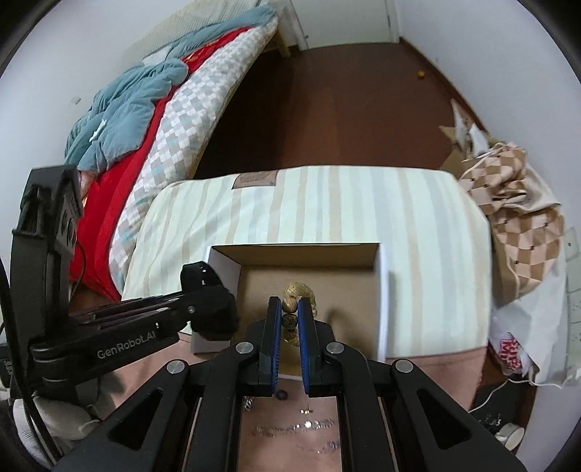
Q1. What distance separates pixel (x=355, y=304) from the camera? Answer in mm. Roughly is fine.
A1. 233

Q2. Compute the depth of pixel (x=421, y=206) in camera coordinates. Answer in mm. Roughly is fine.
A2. 244

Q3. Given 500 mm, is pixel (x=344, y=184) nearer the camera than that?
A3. Yes.

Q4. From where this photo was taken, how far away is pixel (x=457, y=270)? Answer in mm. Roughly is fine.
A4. 205

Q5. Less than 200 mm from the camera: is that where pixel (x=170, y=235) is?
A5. No.

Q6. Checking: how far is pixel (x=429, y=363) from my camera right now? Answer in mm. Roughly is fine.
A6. 183

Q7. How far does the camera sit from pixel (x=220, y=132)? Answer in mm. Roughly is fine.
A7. 1193

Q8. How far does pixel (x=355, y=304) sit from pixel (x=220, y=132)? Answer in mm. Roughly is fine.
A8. 1316

